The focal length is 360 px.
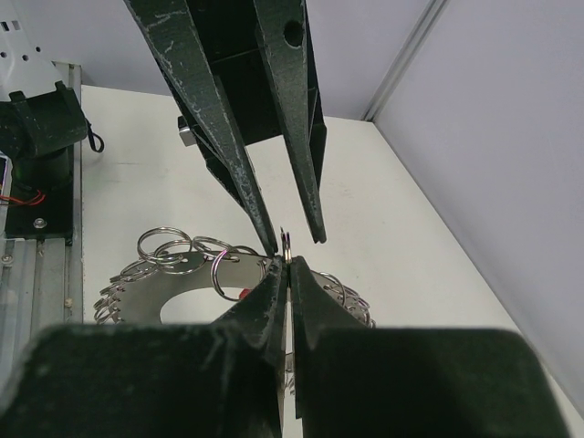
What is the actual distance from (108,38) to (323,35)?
17.40 inches

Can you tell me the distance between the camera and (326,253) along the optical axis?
0.599 m

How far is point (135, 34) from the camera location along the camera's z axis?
67.0 centimetres

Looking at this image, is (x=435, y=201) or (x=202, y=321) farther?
(x=435, y=201)

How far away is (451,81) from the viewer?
30.91 inches

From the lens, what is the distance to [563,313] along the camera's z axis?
0.606 meters

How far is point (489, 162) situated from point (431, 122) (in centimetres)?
18.2

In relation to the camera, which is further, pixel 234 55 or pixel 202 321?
pixel 202 321

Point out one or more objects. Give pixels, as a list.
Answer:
- keyring (151, 285)

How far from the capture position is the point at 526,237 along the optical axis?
65.6cm

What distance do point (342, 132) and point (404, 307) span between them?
18.45 inches

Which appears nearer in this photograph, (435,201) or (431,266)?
(431,266)

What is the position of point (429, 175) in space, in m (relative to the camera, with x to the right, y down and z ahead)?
(0.324, -0.110, 0.845)

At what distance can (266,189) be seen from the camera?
2.122 ft

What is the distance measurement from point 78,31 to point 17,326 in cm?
53.4

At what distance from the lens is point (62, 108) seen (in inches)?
15.94

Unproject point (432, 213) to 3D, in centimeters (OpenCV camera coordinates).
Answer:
(31.0, -1.9, 79.2)

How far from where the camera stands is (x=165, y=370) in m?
0.032
